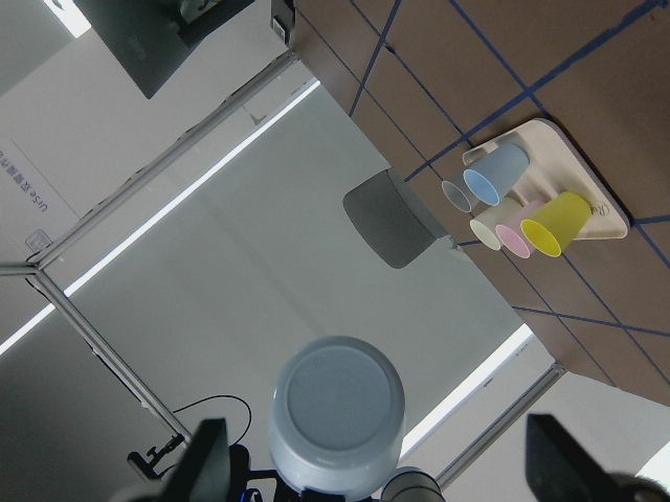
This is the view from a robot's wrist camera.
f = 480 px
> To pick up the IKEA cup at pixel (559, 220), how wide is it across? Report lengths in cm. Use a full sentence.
The IKEA cup at pixel (559, 220) measures 6.4 centimetres across.
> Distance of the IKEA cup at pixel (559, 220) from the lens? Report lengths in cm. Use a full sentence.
Seen from the camera, the IKEA cup at pixel (559, 220) lies at a depth of 72.7 centimetres.
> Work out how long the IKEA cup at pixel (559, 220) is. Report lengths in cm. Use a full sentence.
The span of the IKEA cup at pixel (559, 220) along its longest direction is 10.2 centimetres.
